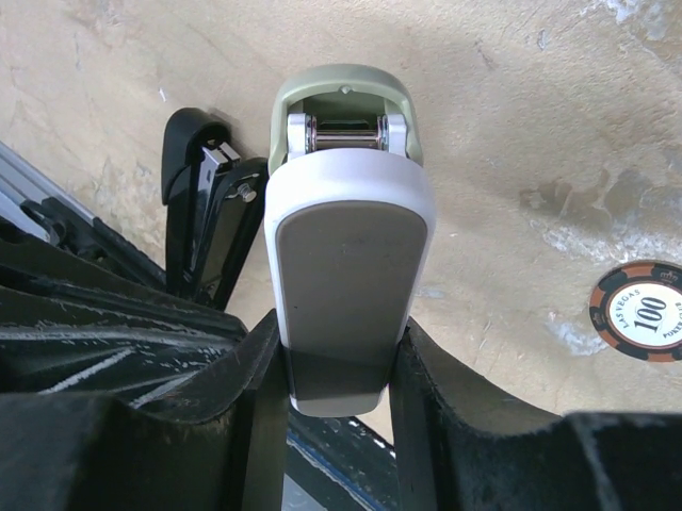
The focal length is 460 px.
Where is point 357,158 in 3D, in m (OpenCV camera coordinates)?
(0.003, -0.016, 0.076)

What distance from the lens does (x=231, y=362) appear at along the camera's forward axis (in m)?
0.097

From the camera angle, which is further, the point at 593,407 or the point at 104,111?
the point at 104,111

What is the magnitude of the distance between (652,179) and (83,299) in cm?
18.7

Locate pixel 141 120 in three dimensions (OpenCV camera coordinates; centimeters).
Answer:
(-13.0, -8.8, 30.3)

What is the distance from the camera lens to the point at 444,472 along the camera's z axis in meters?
0.068

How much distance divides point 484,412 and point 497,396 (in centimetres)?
1.1

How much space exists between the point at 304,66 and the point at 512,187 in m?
0.108

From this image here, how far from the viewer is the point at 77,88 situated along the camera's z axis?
0.333 m

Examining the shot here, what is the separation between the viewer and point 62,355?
0.486 feet

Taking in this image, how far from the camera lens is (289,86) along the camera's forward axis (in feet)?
0.287

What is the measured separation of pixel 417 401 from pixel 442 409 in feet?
0.068

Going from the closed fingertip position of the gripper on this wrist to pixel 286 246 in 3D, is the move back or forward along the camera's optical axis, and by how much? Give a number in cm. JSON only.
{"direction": "back", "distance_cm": 6.8}

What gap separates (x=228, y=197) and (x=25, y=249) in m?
0.110

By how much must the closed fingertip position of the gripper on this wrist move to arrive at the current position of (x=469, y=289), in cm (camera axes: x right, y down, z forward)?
(5.9, -1.3, 6.1)

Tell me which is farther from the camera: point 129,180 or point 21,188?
point 21,188

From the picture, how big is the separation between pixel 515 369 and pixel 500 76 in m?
0.129

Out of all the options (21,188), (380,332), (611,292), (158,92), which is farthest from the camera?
(21,188)

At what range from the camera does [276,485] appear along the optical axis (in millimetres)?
110

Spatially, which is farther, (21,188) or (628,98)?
(21,188)

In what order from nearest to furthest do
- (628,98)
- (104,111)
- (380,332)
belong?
(380,332) → (628,98) → (104,111)

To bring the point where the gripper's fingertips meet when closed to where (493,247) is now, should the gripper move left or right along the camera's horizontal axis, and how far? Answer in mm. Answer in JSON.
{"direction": "right", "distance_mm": 65}

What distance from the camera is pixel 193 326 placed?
15.6cm

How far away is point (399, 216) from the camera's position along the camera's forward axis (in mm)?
77

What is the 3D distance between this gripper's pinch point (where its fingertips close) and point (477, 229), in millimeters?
84

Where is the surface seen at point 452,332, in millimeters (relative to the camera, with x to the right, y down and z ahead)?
(54, 38, 225)

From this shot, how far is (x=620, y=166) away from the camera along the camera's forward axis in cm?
15.4
